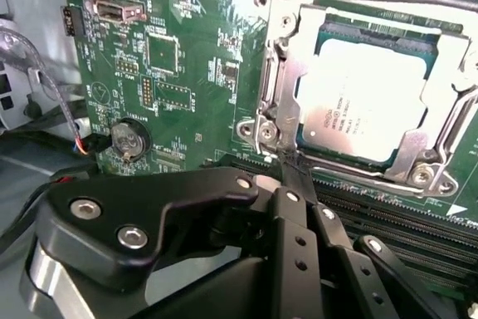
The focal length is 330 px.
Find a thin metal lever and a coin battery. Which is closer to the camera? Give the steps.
Thin metal lever: at (267, 79), depth ~ 13.7 cm
Coin battery: at (129, 138), depth ~ 17.9 cm
Comparison: 13.7 < 17.9
Answer: thin metal lever
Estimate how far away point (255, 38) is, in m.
0.135
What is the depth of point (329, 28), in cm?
11.9
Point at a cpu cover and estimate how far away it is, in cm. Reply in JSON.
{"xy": [432, 133], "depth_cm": 12.8}
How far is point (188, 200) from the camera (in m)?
0.093
